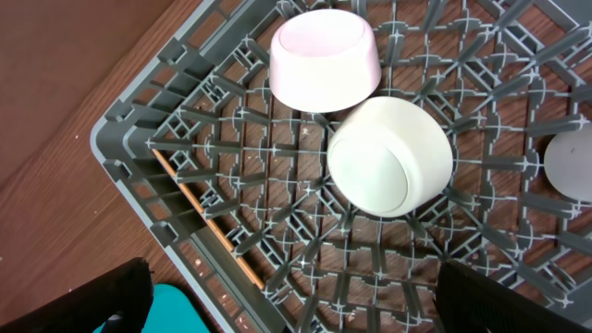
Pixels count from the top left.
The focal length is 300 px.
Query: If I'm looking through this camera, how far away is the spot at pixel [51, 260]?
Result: 50.1 centimetres.
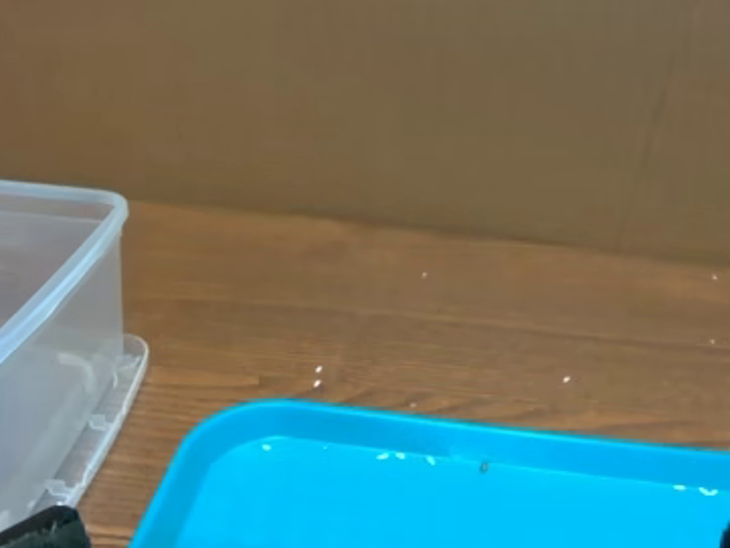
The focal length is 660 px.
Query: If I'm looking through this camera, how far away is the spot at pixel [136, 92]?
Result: 59.3 centimetres.
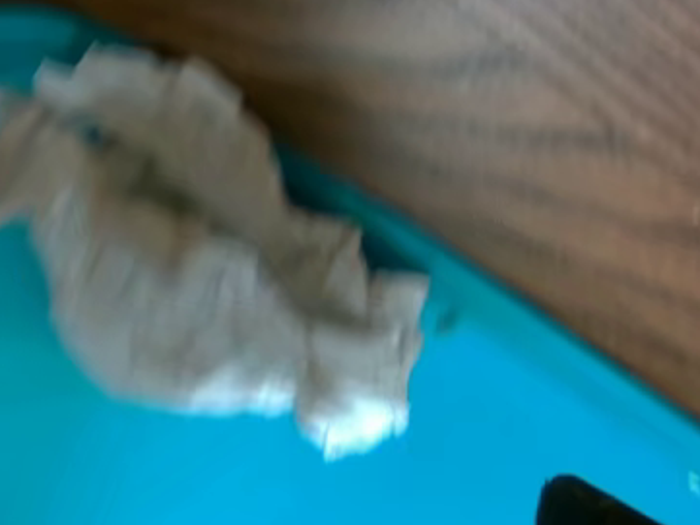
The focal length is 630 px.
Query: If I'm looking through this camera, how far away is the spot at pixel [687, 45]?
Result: 15.9 centimetres.
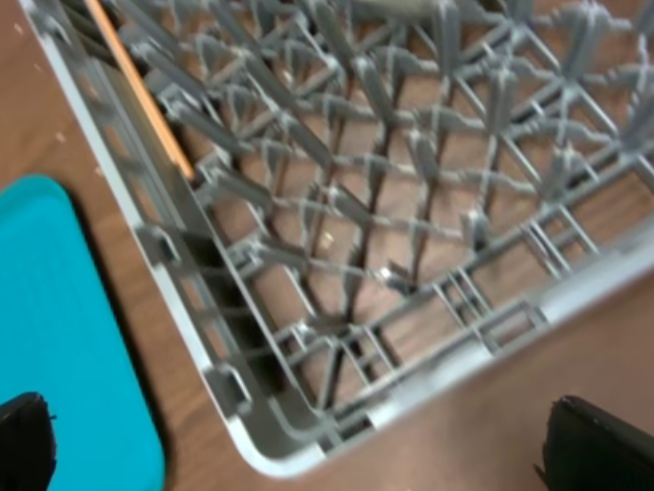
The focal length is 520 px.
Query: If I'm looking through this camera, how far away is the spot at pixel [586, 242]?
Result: 31.9 centimetres.
